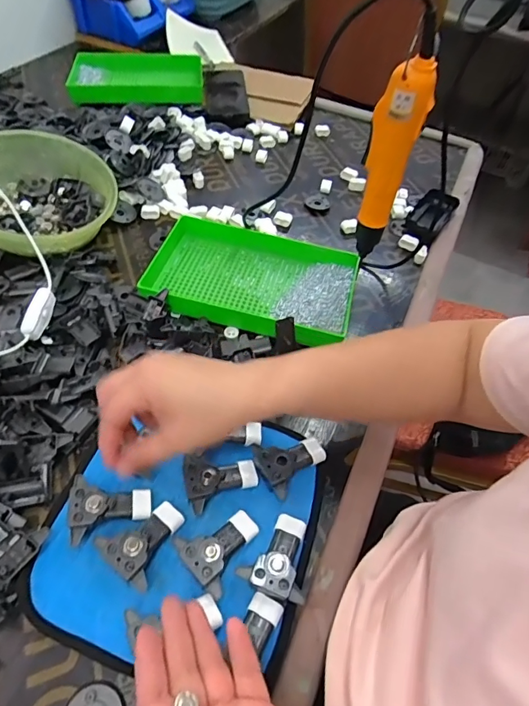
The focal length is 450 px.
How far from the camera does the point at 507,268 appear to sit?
1.751 m

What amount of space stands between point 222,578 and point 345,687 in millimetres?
114

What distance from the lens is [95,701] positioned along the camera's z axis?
0.312 metres

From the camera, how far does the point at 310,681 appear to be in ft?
1.077

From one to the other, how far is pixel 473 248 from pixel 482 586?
175.9cm

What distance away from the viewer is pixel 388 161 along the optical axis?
1.369ft

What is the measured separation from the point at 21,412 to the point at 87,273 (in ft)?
0.647

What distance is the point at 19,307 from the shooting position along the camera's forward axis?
513mm

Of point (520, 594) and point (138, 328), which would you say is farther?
point (138, 328)

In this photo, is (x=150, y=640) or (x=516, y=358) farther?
(x=516, y=358)

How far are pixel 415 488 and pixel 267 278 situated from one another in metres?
0.543

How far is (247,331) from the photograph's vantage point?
1.717 feet

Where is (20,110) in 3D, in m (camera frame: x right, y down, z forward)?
(-0.431, -0.428, 0.797)

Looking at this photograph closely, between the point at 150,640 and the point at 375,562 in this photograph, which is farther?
the point at 375,562

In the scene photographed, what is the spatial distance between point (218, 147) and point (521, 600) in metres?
0.768

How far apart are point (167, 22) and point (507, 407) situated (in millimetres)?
1134

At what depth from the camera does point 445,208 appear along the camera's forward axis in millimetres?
705

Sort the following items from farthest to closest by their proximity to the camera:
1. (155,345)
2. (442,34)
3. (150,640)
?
(442,34), (155,345), (150,640)

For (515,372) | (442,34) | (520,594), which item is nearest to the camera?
(520,594)

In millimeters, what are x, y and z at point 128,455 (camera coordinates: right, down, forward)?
(-97, 73, 322)

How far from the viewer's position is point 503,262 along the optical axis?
1755 mm

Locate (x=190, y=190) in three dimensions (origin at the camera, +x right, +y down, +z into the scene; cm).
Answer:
(-11.8, -25.8, 71.6)

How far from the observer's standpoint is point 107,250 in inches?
23.74
